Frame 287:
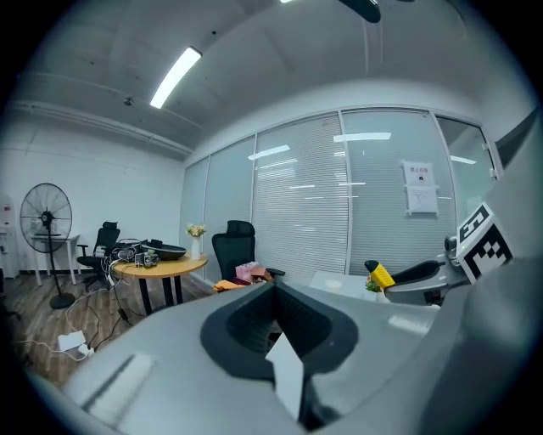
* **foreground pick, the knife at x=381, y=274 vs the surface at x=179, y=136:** The knife at x=381, y=274
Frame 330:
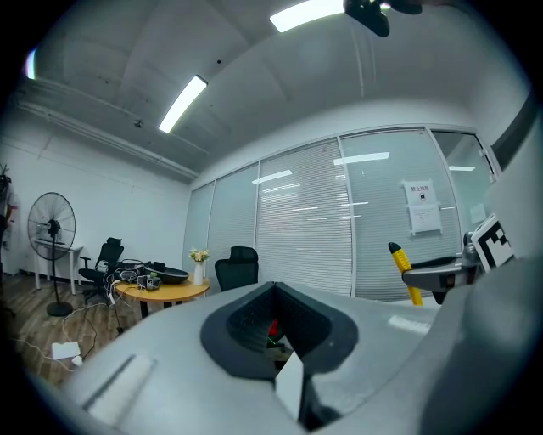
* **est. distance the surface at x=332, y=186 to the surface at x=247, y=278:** 126 centimeters
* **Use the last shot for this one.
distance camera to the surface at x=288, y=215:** 135 centimeters
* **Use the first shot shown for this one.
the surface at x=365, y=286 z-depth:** 63 centimeters
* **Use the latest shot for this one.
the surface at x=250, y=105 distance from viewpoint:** 182 centimeters
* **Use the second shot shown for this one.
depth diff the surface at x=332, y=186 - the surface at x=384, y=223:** 29 centimeters
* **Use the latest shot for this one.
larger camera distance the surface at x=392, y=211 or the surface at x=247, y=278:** The surface at x=247, y=278
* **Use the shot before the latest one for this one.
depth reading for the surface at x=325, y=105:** 110 centimeters
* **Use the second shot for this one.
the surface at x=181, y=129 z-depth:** 212 centimeters
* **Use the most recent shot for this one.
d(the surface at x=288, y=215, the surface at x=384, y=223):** 91 centimeters
